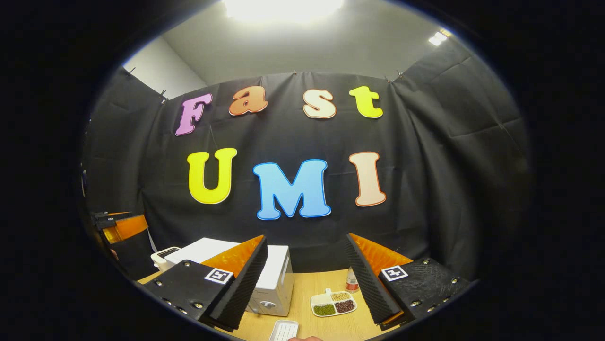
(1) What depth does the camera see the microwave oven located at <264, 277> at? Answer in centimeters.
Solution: Estimated at 30.5 cm.
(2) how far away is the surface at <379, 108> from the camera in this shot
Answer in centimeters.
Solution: 77.8 cm from the camera.
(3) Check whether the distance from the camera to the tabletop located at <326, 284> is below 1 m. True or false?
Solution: true
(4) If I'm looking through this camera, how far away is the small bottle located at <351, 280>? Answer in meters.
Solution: 0.394 m or so.
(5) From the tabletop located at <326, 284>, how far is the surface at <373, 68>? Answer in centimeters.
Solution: I get 260.8 cm.
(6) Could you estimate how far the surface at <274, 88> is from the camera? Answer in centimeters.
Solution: Roughly 75.2 cm from the viewpoint.
